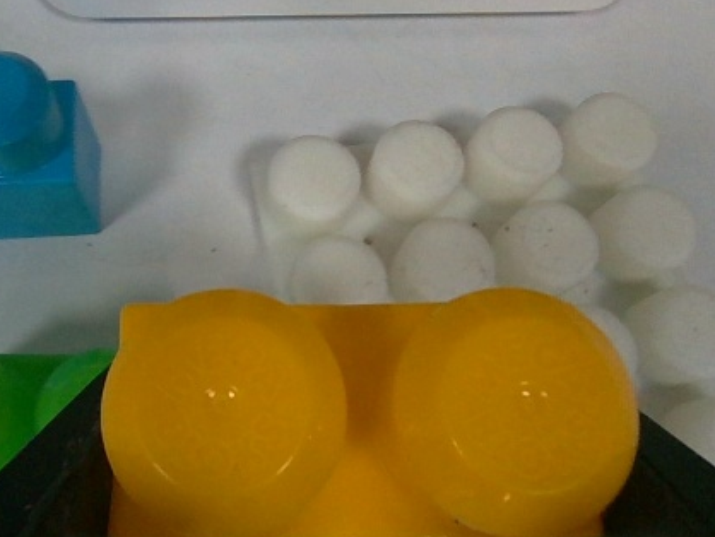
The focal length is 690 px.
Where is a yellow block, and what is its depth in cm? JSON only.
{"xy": [372, 419], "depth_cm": 8.4}
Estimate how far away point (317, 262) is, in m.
0.19
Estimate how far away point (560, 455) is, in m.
0.07
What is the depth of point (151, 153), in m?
0.23
